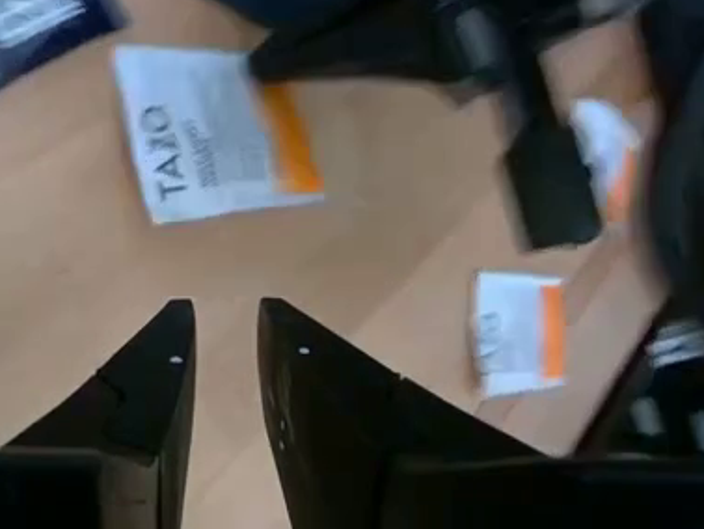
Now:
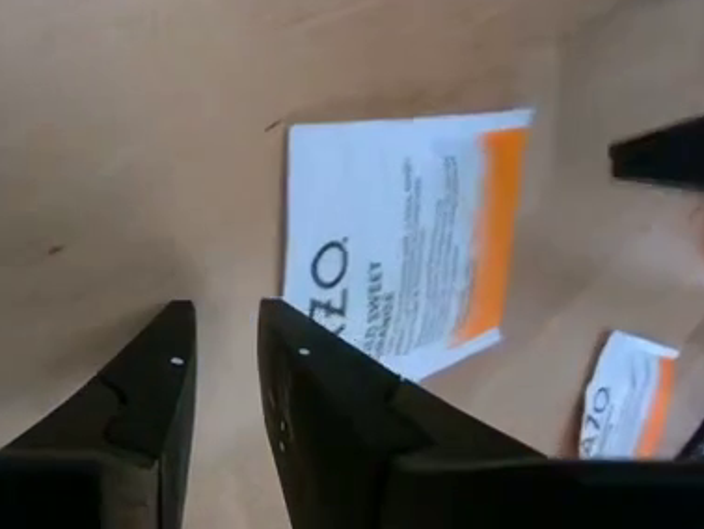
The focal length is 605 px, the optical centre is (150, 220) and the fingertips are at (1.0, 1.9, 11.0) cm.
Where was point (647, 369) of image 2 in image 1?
[529, 300]
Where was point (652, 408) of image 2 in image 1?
[546, 326]
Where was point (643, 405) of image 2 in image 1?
[536, 324]
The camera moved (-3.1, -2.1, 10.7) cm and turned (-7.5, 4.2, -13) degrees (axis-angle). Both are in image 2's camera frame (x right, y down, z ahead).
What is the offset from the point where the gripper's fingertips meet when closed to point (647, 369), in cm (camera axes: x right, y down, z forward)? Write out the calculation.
Same point in image 1: (529, 300)
Lens distortion: small
Corrected for the turn = (529, 300) rotated by (7.5, -4.2, 13) degrees = (447, 293)
Shift in x = 447 - 647 = -200 px
Pixels from centre = 447 - 150 = 297 px
Depth = (focal length * move right - pixels from centre * move ahead) / shift = (605 * (-3.1) - 297 * 10.7) / (-200) = (-1875.5 - 3177.9) / (-200) = -5053.4 / (-200) = 25.3 cm
Right of the camera ~ 21.1 cm
Down from the camera ~ 6.3 cm
Offset = (right, down, depth) - fingertips = (21.1, 6.3, 25.3) - (1.0, 1.9, 11.0) = (20.1, 4.4, 14.3) cm
If I closed now, would that point be between the fingertips? no
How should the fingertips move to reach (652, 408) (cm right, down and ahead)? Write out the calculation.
Same point in image 1: (546, 326)
Lens distortion: small
Corrected for the turn = (546, 326) rotated by (7.5, -4.2, 13) degrees = (455, 319)
Shift in x = 455 - 652 = -197 px
Pixels from centre = 455 - 150 = 305 px
Depth = (focal length * move right - pixels from centre * move ahead) / shift = (605 * (-3.1) - 305 * 10.7) / (-197) = (-1875.5 - 3263.5) / (-197) = -5139 / (-197) = 26.1 cm
Right of the camera ~ 22.0 cm
Down from the camera ~ 8.3 cm
Offset = (right, down, depth) - fingertips = (22.0, 8.3, 26.1) - (1.0, 1.9, 11.0) = (21.0, 6.4, 15.1) cm
If I closed now, would that point be between the fingertips? no
